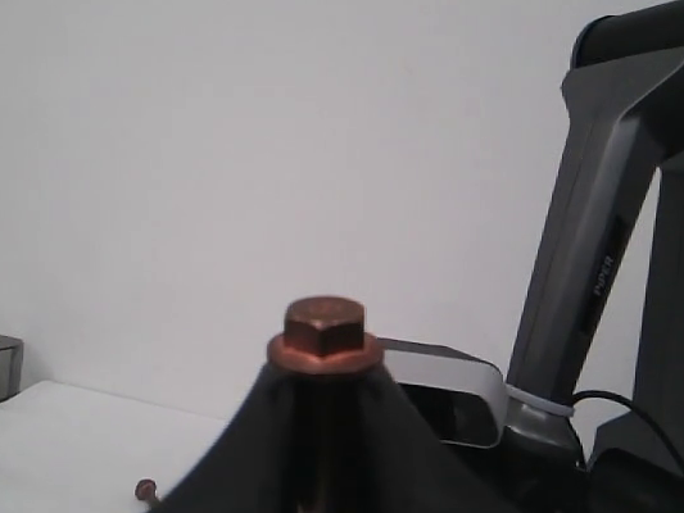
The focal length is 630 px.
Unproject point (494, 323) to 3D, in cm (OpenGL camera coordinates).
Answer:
(18.3, -8.0, -77.3)

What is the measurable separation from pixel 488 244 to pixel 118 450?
48.3 cm

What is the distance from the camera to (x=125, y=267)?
855 millimetres

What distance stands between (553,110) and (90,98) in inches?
23.37

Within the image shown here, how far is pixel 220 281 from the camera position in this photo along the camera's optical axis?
32.76 inches

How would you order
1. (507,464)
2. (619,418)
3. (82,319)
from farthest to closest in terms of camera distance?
(82,319)
(619,418)
(507,464)

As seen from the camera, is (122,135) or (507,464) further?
(122,135)

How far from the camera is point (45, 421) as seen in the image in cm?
75.0

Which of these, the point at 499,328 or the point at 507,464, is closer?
the point at 507,464

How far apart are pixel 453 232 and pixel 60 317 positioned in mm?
551

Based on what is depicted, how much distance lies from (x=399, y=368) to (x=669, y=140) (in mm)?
228

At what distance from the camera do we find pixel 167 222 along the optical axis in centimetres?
83.9

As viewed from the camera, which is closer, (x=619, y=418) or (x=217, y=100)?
(x=619, y=418)

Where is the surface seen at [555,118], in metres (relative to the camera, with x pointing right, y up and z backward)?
(0.245, 0.160, -0.741)

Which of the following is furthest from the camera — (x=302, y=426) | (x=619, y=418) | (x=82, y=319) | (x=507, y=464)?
(x=82, y=319)

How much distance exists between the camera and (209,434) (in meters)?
0.780

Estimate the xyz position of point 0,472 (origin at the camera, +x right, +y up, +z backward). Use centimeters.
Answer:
(-32.9, -20.8, -61.1)

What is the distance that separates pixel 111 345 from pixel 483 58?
61.2 centimetres

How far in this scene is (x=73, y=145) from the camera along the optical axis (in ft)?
2.796

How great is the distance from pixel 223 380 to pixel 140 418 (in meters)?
0.113

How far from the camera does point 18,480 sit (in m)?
0.602

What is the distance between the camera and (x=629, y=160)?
13.76 inches

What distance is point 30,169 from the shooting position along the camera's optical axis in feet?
2.844
